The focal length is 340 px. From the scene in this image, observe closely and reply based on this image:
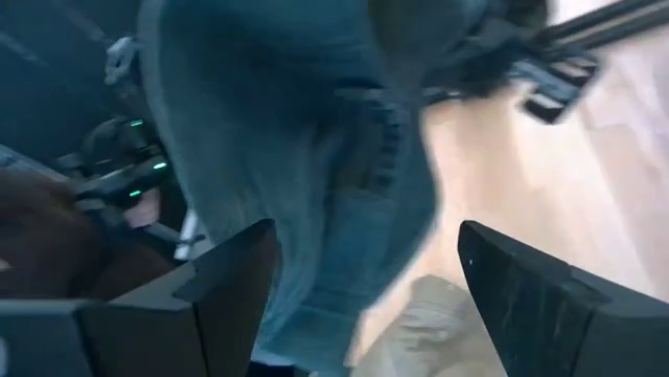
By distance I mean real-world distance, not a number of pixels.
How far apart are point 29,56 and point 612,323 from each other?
2.651 m

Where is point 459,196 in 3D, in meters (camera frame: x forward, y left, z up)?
(0.580, -0.216, -0.013)

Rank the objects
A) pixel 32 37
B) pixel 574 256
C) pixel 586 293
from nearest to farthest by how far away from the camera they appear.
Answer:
pixel 586 293
pixel 574 256
pixel 32 37

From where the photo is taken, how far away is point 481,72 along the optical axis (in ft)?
0.900

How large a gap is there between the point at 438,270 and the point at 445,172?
0.185 meters

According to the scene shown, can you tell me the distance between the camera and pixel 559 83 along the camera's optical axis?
256 mm

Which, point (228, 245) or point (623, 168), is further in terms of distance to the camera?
point (623, 168)

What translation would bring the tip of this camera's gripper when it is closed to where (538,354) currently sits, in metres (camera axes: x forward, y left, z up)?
(-0.037, -0.034, -0.017)

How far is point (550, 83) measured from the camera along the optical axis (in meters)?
0.260

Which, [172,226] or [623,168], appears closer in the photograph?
[623,168]

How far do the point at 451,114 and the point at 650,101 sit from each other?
297mm

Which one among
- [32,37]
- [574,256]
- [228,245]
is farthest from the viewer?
[32,37]

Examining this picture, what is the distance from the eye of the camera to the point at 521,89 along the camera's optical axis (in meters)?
0.622

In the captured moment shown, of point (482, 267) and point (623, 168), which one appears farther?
point (623, 168)

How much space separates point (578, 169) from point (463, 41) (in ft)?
1.236

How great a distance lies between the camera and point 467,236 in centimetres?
10.3

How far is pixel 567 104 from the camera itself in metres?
0.262

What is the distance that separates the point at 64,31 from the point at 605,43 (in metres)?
2.706

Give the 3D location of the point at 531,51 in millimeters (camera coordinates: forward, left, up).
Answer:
(260, -154, 106)

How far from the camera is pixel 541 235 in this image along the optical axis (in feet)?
1.572

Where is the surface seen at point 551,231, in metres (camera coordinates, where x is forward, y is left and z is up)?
(0.474, -0.308, -0.061)

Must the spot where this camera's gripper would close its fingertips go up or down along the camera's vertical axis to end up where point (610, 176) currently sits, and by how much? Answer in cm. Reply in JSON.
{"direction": "up", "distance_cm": 3.6}

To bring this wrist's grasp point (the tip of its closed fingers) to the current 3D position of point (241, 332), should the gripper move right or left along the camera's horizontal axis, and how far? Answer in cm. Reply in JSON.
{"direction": "left", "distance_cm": 3.3}

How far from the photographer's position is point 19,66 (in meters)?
1.833

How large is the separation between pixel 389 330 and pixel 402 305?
0.044m

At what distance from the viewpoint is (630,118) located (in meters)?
0.494

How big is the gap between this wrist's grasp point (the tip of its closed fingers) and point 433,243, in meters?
0.484
